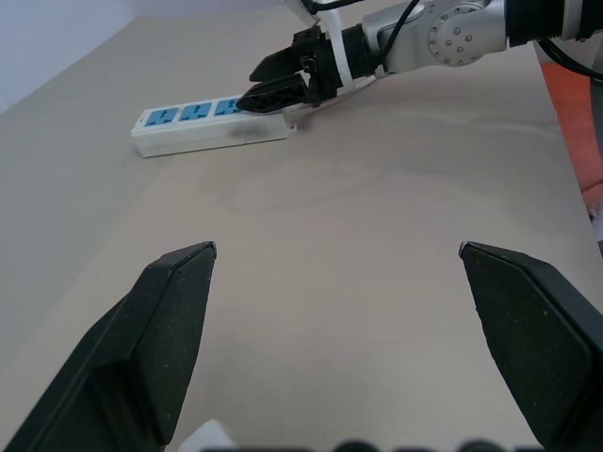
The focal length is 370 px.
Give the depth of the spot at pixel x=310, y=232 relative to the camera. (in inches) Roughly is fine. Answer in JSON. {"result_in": 12}
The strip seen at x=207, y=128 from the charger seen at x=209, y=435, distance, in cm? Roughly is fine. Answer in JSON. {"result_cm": 30}
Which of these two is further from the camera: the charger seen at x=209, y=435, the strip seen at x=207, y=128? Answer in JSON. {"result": "strip"}
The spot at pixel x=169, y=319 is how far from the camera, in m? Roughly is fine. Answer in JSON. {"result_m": 0.07}
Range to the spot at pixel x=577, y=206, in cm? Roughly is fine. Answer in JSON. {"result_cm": 28}
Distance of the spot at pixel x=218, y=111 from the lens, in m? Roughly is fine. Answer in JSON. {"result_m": 0.40}
